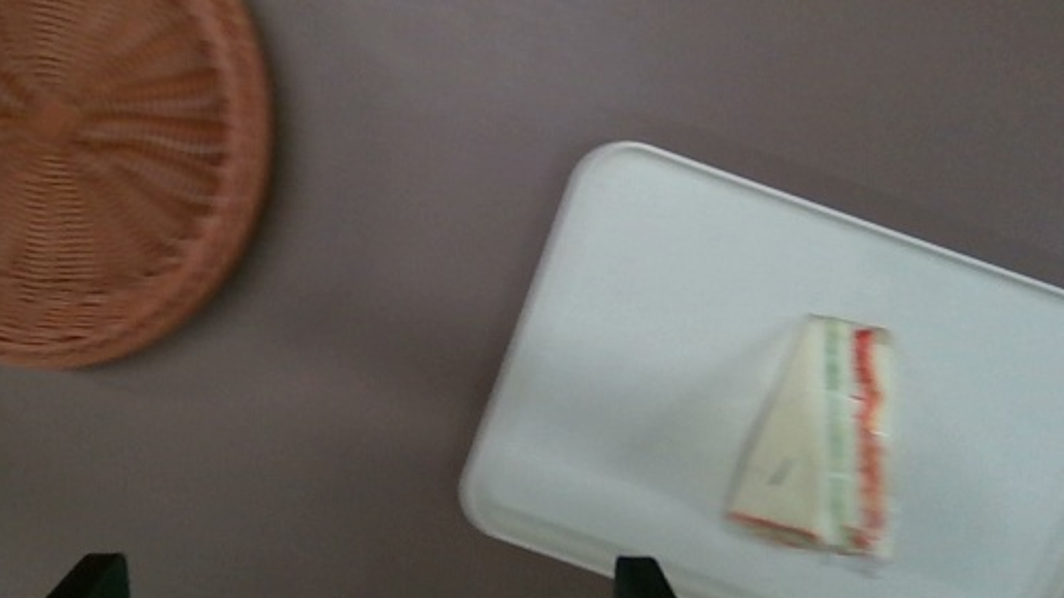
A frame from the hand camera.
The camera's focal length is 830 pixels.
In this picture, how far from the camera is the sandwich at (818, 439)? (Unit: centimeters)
51.0 cm
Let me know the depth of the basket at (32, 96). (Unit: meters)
0.514 m
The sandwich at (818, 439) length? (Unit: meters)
0.144 m
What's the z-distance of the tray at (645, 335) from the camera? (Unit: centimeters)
51.3 cm
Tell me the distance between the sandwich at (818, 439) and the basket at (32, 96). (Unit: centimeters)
53.4 cm
